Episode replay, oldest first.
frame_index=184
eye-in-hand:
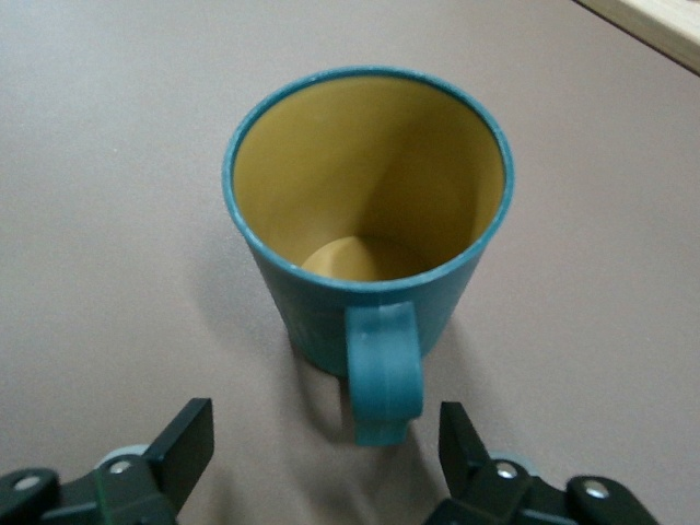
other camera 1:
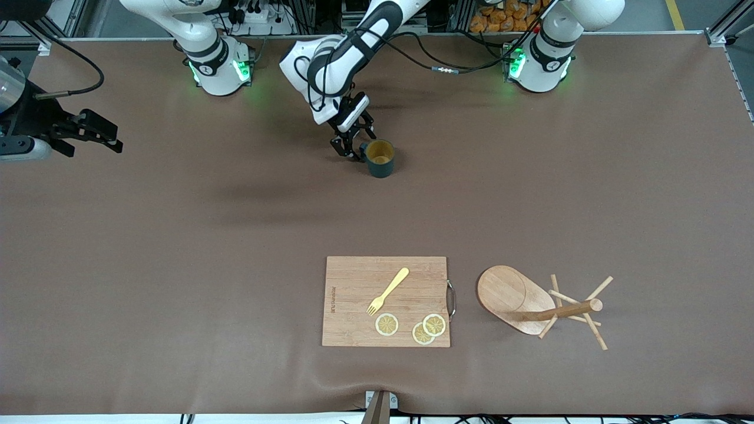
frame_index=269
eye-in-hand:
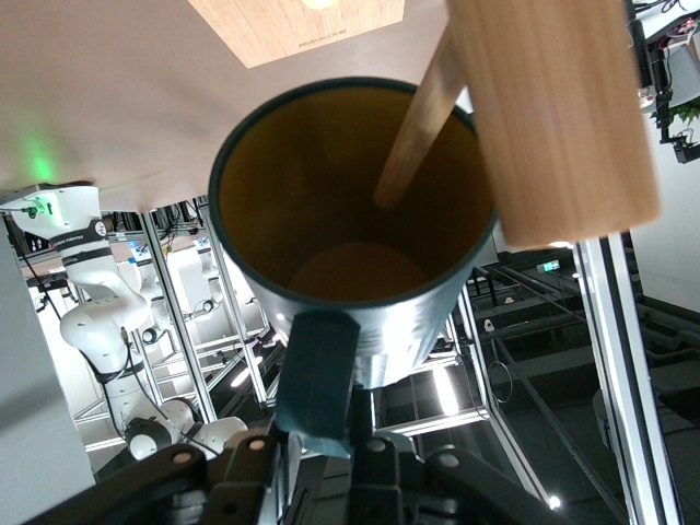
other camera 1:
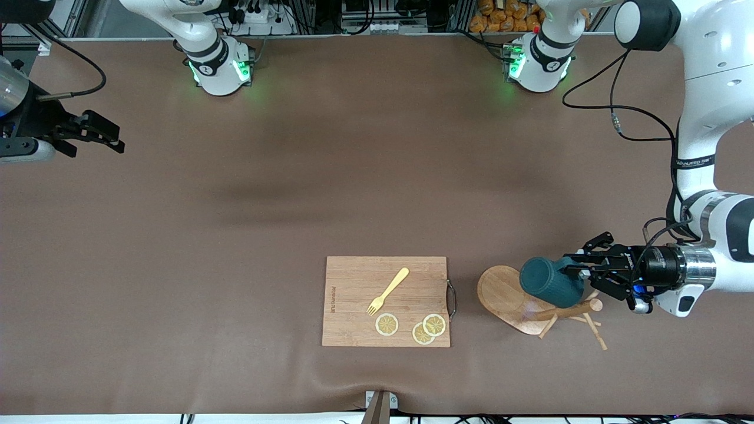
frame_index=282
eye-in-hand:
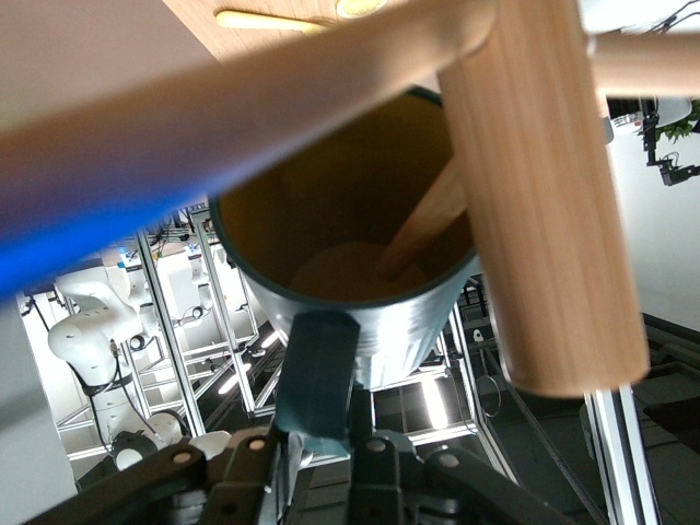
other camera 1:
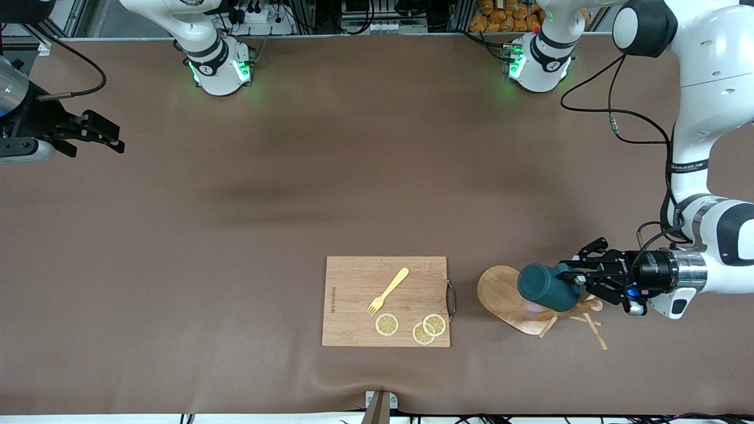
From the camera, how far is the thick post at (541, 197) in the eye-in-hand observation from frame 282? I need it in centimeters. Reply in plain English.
About 6.6 cm.

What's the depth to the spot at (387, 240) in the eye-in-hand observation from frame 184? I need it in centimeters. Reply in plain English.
Depth: 21.6 cm.

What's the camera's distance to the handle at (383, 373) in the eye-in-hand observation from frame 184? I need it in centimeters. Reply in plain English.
It's 10.0 cm away.

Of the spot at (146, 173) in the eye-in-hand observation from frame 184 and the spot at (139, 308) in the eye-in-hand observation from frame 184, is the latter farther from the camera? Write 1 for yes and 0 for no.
0

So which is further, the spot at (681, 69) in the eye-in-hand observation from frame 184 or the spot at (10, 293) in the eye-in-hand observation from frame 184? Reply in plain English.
Farther: the spot at (681, 69) in the eye-in-hand observation from frame 184

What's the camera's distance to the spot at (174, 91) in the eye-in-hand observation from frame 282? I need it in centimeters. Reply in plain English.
Roughly 4.0 cm.

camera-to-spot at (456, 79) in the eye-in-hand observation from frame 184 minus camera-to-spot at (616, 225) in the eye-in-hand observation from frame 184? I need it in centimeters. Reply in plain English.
by 6.2 cm

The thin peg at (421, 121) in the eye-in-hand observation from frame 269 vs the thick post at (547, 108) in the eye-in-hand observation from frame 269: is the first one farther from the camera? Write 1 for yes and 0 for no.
1

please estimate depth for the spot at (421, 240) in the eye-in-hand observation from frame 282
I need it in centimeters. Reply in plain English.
Depth: 12.8 cm.

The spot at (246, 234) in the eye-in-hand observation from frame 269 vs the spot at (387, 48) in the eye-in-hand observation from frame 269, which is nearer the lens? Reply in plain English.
I'd say the spot at (246, 234) in the eye-in-hand observation from frame 269.

